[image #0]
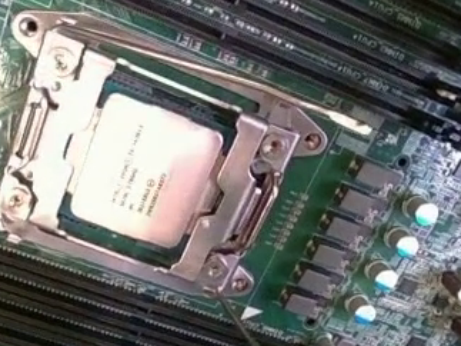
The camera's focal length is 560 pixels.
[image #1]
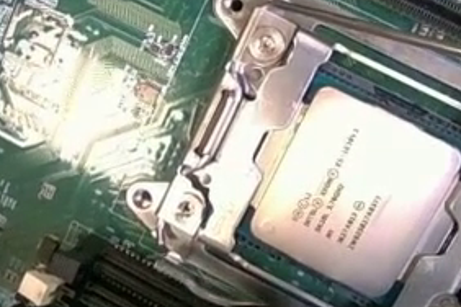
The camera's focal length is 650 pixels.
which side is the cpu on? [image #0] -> left
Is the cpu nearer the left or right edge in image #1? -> right
